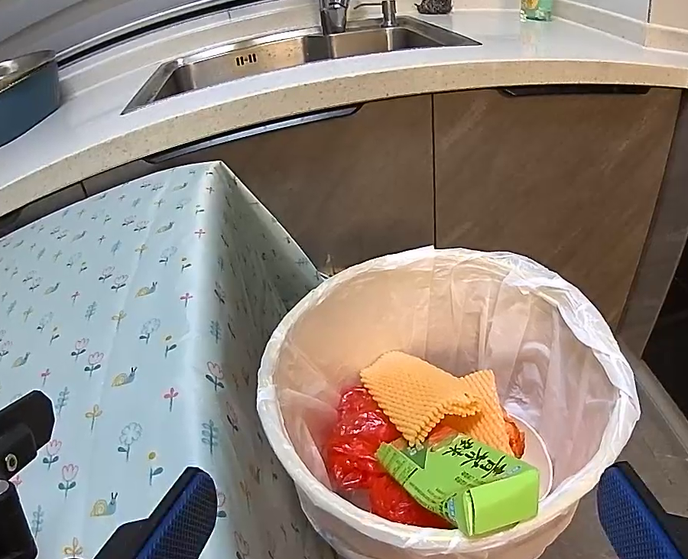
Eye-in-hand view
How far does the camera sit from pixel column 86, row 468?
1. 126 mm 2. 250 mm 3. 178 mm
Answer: 2
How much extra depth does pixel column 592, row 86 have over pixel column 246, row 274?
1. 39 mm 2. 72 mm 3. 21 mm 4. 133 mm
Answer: 4
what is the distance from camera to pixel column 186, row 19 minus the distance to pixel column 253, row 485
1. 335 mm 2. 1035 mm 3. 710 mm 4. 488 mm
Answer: 3
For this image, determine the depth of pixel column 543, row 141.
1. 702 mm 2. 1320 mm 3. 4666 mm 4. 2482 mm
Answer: 1
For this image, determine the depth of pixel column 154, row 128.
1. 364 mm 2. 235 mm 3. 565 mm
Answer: 3
